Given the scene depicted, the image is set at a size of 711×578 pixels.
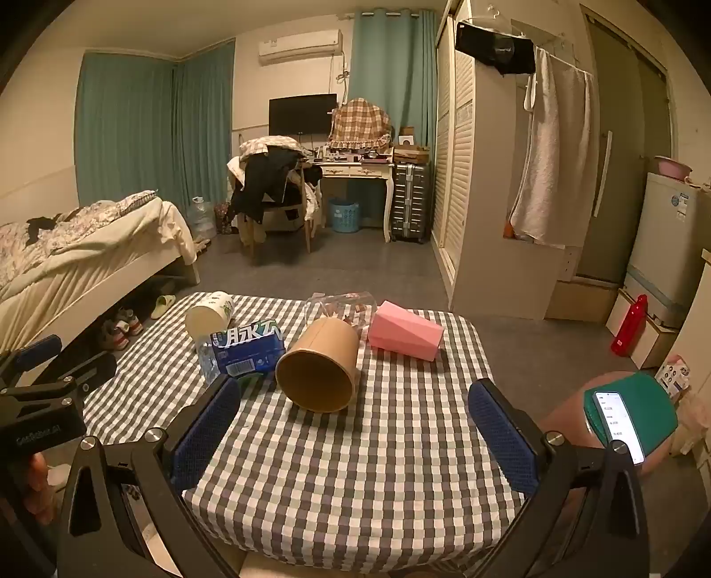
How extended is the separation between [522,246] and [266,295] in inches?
56.38

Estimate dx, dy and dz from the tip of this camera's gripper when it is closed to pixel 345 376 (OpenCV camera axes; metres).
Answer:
(-0.013, 0.056, 0.188)

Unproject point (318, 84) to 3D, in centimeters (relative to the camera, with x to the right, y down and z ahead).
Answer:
(-37.6, -217.2, 214.0)

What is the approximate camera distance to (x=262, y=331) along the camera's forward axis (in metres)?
0.321

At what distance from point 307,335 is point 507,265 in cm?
125.6

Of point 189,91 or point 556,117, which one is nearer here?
point 556,117

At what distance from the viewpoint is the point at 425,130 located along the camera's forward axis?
2229 mm

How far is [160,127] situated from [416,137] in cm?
309.7

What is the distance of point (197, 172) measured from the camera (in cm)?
284.5

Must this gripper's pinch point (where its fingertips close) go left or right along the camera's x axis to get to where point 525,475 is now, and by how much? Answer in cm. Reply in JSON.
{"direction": "right", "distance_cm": 5.0}

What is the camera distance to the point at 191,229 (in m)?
2.389

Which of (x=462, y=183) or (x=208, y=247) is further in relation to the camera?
(x=208, y=247)

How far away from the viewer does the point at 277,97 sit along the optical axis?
7.395ft

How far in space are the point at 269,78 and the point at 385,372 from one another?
10.566ft

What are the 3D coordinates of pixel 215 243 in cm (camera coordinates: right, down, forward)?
(-137.6, -53.9, 240.7)

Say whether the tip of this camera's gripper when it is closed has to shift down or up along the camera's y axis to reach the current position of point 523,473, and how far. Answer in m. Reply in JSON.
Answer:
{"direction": "down", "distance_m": 0.016}

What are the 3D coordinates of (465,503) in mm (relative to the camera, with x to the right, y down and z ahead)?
(105, 193, 190)

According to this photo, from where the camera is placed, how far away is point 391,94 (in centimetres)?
209.5

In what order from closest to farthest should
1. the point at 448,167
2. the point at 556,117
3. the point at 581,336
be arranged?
the point at 556,117 < the point at 581,336 < the point at 448,167

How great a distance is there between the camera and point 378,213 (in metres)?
2.623

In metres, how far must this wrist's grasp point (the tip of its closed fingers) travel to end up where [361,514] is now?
0.166

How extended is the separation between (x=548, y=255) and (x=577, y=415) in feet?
3.712

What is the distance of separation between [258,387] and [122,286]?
50.27 inches

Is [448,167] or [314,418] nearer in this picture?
[314,418]

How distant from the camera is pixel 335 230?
2666 millimetres

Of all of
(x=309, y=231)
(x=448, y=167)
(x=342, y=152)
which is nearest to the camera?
(x=448, y=167)

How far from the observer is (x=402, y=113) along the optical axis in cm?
216.6
